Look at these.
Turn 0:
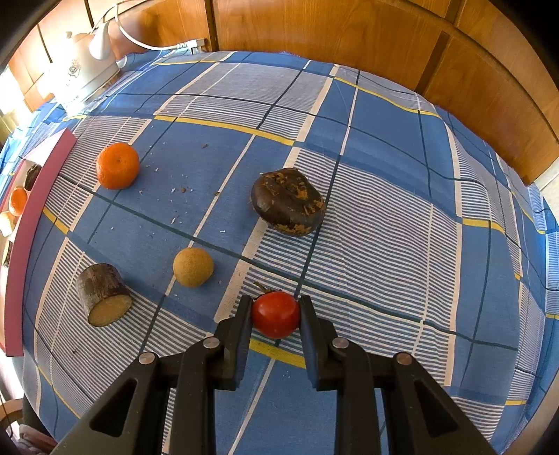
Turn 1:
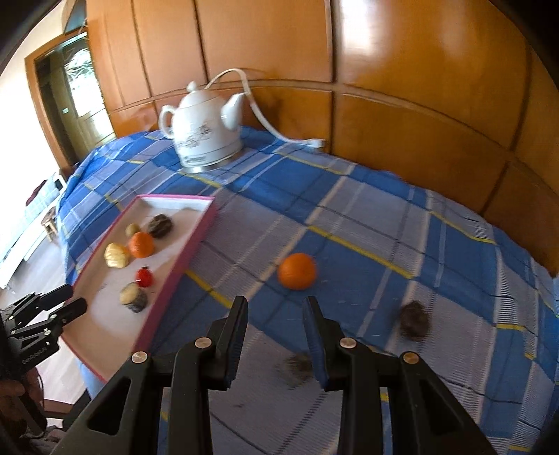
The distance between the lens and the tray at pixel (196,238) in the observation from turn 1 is 281mm.
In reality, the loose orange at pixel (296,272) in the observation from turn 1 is 44mm wide.
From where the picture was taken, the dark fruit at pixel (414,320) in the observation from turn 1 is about 181mm away.
